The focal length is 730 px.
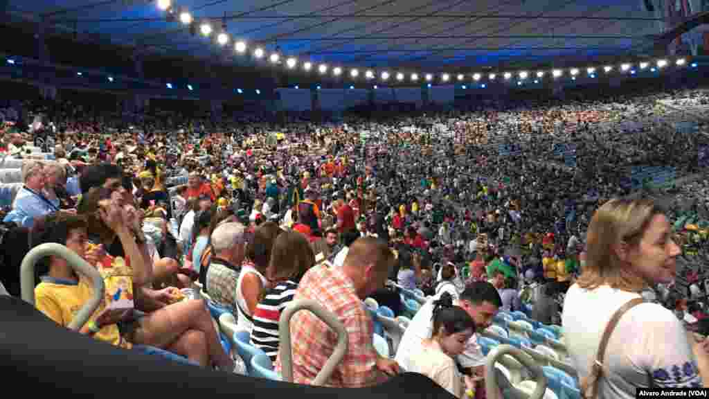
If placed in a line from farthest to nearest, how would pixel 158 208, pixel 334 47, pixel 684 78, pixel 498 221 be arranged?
pixel 684 78 → pixel 334 47 → pixel 498 221 → pixel 158 208

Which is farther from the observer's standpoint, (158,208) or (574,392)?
(158,208)

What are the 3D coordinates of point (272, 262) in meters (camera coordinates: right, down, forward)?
(-0.41, 0.32, 3.66)

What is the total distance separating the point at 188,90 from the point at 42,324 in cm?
4239

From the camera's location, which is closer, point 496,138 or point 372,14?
point 372,14

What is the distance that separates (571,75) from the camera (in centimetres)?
4984

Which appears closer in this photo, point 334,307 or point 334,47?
point 334,307

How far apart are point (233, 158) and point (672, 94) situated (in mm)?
35341

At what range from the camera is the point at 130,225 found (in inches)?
139

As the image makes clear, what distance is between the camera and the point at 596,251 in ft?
6.49

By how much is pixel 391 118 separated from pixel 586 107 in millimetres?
12539

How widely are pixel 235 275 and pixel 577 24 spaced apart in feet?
110

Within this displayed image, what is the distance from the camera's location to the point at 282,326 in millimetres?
1610

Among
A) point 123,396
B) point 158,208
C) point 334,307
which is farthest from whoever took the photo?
point 158,208

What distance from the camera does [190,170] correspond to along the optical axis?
13289 millimetres

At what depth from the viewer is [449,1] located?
27.1 metres

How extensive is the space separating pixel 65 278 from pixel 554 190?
77.3 feet

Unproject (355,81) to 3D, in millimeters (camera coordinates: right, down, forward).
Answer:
(71, -8125, 50031)

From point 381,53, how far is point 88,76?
1467 cm

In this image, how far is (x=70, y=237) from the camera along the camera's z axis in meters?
2.65

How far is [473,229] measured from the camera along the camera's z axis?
59.0ft

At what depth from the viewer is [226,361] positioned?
2998 millimetres

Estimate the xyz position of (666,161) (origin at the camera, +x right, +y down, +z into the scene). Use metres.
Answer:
(13.23, -1.60, 30.84)
